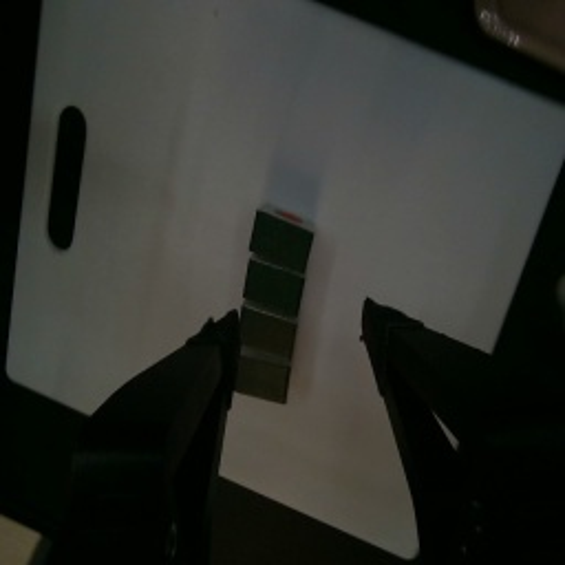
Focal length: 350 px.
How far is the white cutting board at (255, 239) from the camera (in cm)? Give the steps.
Real size ~ 33.1 cm
Edge pixels: (30, 153), (496, 331)
Size in the image = sqrt((496 - 30)**2 + (331 - 153)**2) = 499 px
Distance = focal length * real size / size in the image = 350 * 33.1 / 499 = 23.2 cm
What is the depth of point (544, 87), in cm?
20.5
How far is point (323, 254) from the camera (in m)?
0.231
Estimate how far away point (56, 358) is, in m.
0.259
